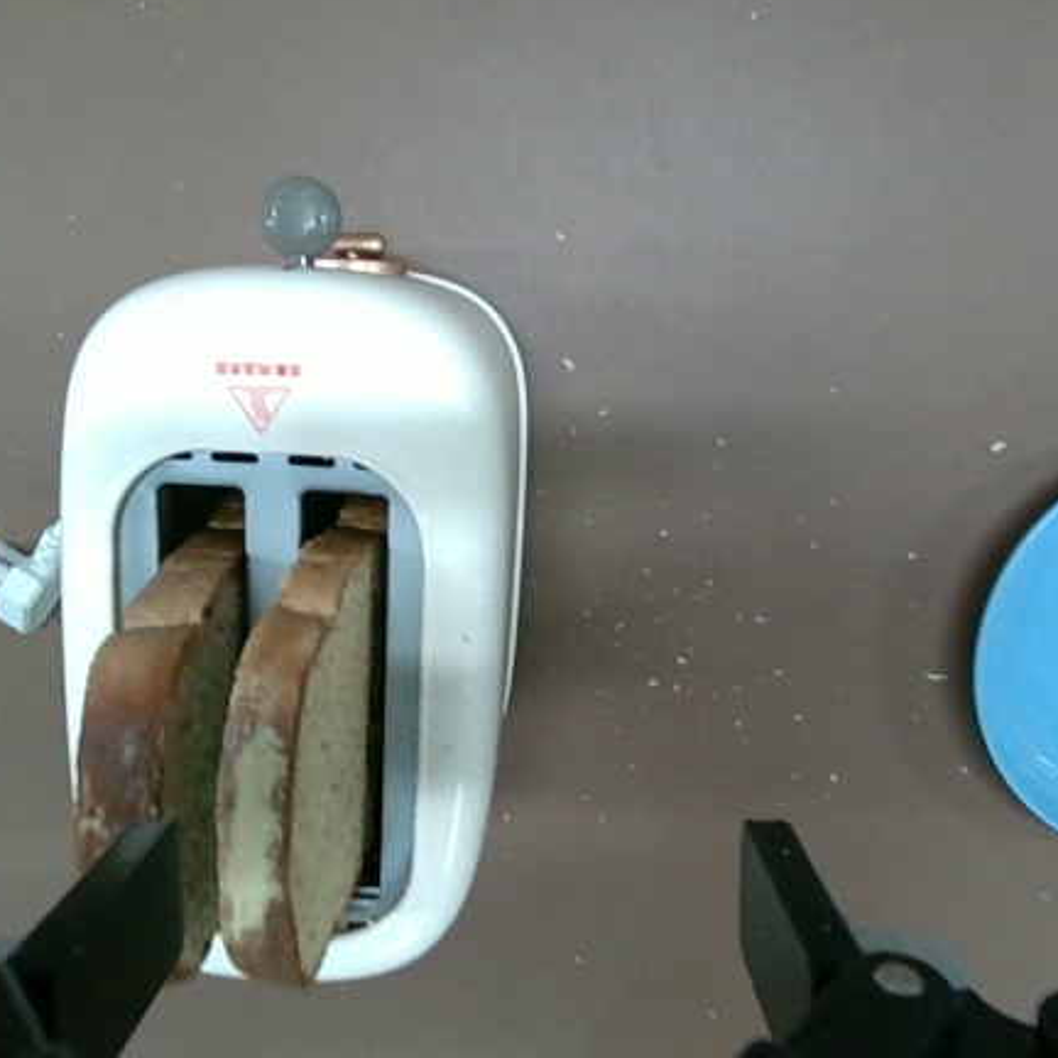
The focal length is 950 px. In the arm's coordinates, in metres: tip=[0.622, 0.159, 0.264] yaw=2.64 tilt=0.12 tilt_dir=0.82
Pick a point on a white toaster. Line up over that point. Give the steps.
White toaster: pixel (464, 642)
Spot straight below the gripper: (502, 610)
Gap right in the picture ≈ -0.011 m
Gap up in the picture ≈ -0.007 m
Picture right, in the arm's axes = (cos(yaw), sin(yaw)) = (cos(2.64), sin(2.64)) = (-0.877, 0.481)
Picture up, in the arm's axes = (-sin(yaw), cos(yaw)) = (-0.481, -0.877)
Move = gap right · picture right + gap up · picture up = -0.011 · (-0.877, 0.481) + (-0.007) · (-0.481, -0.877) = (0.013, 0.001) m
Target = tip + move = (0.622, 0.159) + (0.013, 0.001) = (0.635, 0.160) m
Length of the move = √(0.013² + 0.001²) = 0.013 m
Lined up already (within 0.02 m)? 0.013 < 0.02, so yes
